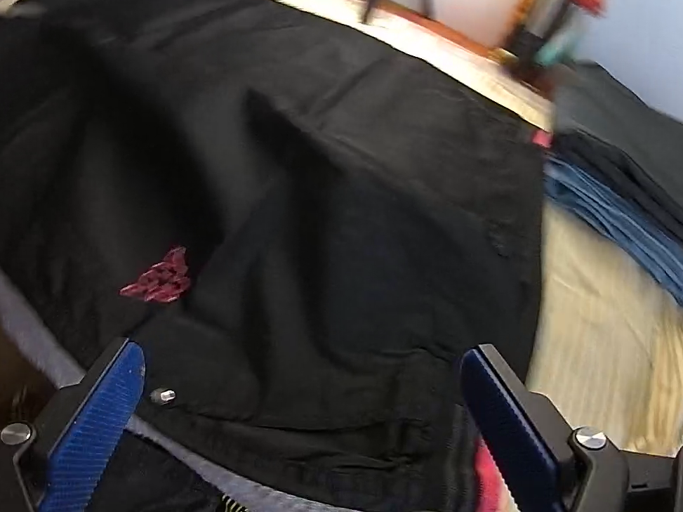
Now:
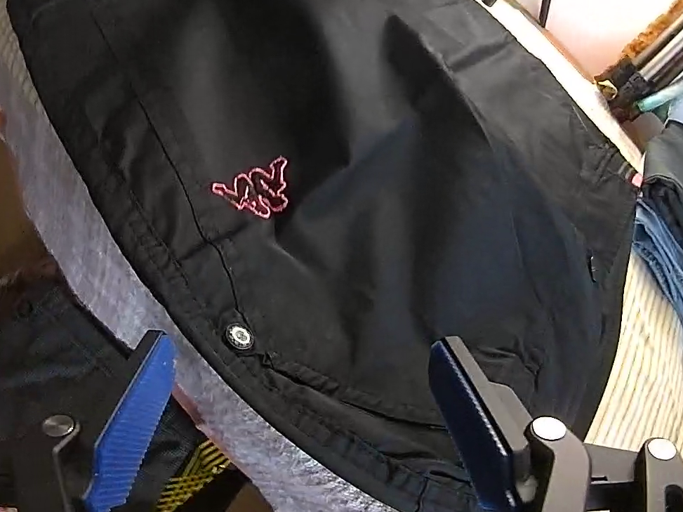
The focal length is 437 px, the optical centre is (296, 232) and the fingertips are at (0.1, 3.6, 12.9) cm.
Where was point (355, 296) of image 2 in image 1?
[256, 341]
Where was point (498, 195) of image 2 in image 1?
[371, 218]
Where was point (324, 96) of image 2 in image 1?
[199, 184]
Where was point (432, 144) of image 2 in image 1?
[302, 192]
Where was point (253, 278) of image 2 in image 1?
[167, 351]
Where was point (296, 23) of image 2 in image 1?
[165, 128]
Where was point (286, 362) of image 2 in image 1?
[204, 406]
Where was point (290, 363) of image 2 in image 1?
[207, 406]
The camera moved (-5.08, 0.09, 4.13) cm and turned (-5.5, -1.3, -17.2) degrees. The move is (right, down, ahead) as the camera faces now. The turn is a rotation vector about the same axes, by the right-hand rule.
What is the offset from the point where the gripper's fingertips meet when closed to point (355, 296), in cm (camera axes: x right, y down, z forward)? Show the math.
Same point in image 1: (256, 341)
Lens distortion: small
Without the rotation = (256, 341) rotated by (5.5, 1.3, 17.2) degrees = (243, 283)
Disparity in x = 243 - 355 = -112 px
Pixels from centre = 243 - 296 = -53 px
Depth = (focal length * move right - pixels from centre * move ahead) / disparity = (437 * (-5.08) - (-53) * 4.13) / (-112) = (-2219.96 - (-218.89)) / (-112) = -2001.07 / (-112) = 17.9 cm
Right of the camera = (x - centre x) * depth / focal length = (355 - 296) * 17.9 / 437 = 2.4 cm
Down from the camera = (y - centre y) * depth / focal length = (296 - 232) * 17.9 / 437 = 2.6 cm
From the fingertips = (right, down, depth) - fingertips = (2.4, 2.6, 17.9) - (0.1, 3.6, 12.9) = (2.3, -1.0, 5.0) cm
Would the fingertips close on that exact spot? no
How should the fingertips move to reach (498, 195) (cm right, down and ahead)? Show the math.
Same point in image 1: (371, 218)
Lens distortion: too large to triangulate
Depth ~ 20.8 cm
Right of the camera ~ 10.5 cm
Down from the camera ~ -1.9 cm
From the fingertips = (right, down, depth) - fingertips = (10.5, -1.9, 20.8) - (0.1, 3.6, 12.9) = (10.4, -5.5, 7.9) cm
Would the fingertips close on that exact spot? no
